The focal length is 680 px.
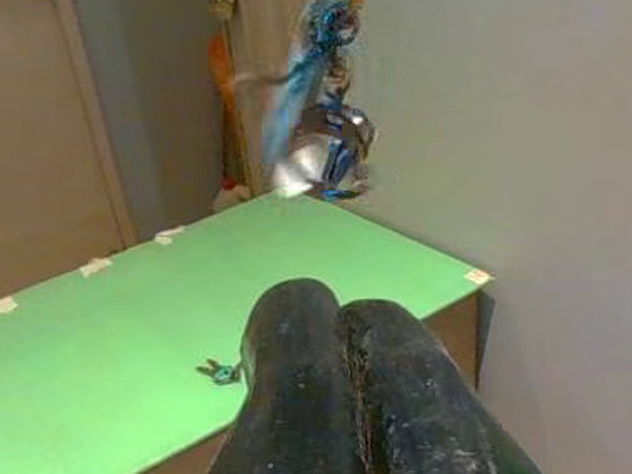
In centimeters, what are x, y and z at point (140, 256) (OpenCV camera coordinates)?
(-25.3, 2.8, 95.5)

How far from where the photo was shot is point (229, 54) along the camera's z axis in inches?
54.90

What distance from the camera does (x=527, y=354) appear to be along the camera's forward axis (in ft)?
2.625

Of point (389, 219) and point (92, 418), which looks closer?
point (92, 418)

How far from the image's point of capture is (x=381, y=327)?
8.9cm

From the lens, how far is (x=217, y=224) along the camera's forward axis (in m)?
1.005

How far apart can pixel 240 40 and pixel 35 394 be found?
0.828 meters

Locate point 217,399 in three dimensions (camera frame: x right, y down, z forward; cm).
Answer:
(-9.8, 16.1, 64.8)

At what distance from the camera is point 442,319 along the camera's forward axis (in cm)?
76.0

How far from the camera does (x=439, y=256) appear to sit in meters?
0.854

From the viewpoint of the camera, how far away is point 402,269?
0.834 m

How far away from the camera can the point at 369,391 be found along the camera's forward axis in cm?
7.2

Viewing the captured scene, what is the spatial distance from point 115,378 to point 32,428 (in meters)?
0.098

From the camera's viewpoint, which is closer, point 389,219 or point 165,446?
point 165,446

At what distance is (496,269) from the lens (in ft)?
2.620

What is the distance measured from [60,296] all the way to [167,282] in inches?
5.97

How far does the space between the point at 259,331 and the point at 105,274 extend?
885 millimetres

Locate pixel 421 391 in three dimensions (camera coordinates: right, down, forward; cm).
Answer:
(1.1, 1.6, 6.9)

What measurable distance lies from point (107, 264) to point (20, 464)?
0.386 meters

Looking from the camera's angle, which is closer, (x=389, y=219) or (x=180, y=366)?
(x=180, y=366)

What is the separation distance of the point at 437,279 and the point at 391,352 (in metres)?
0.737
